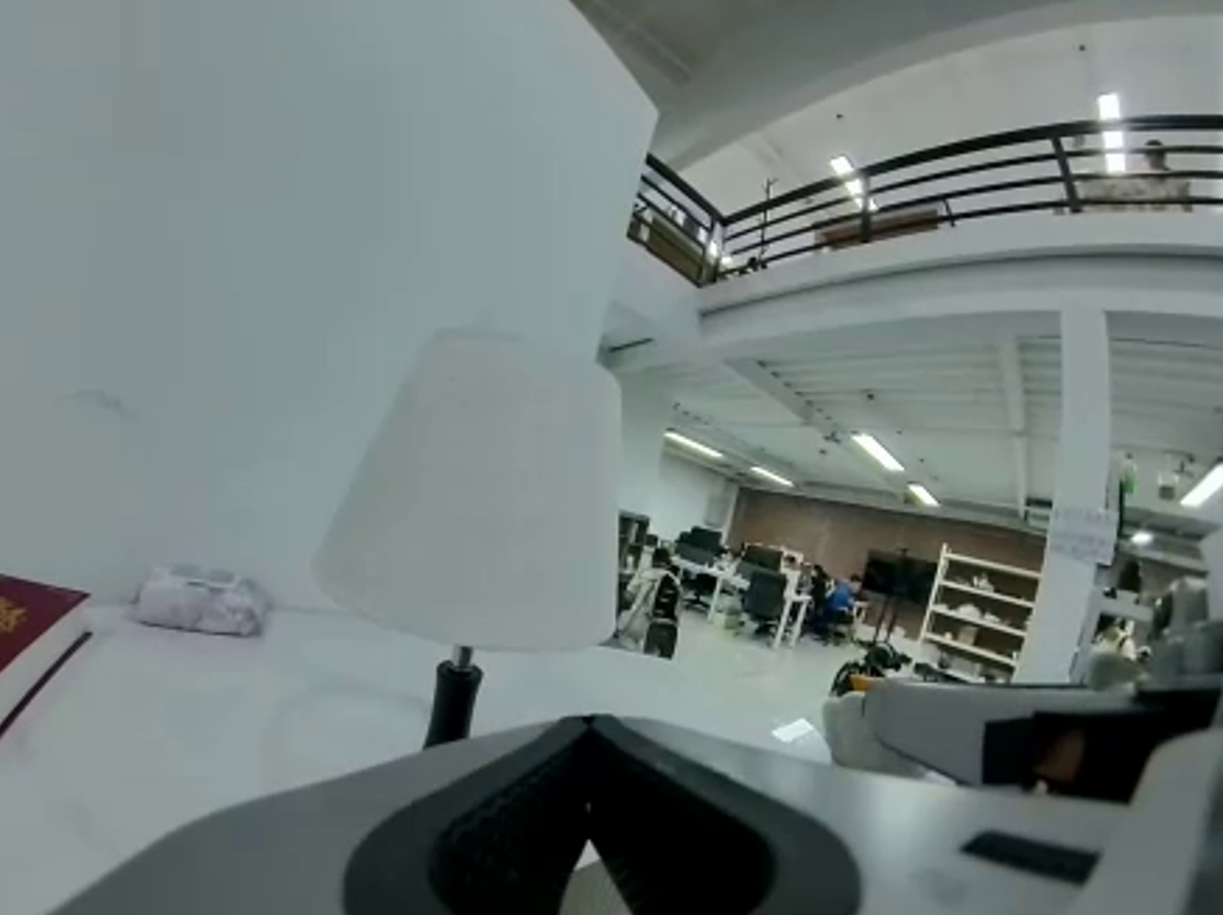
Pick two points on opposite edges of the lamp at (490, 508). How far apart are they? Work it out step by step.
Actual span ~ 18.8 cm
Edges: (347, 608), (618, 419)
Apparent span = sqrt((618 - 347)**2 + (608 - 419)**2) = 330 px
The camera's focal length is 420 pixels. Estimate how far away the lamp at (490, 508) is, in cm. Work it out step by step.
Distance = focal length * actual span / apparent span = 420 * 18.8 / 330 = 23.9 cm
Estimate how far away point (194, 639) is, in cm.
41.3
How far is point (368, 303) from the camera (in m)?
0.578
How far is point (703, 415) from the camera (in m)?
4.909
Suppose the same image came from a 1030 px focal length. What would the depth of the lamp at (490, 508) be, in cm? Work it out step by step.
Distance = focal length * actual span / apparent span = 1030 * 18.8 / 330 = 58.7 cm
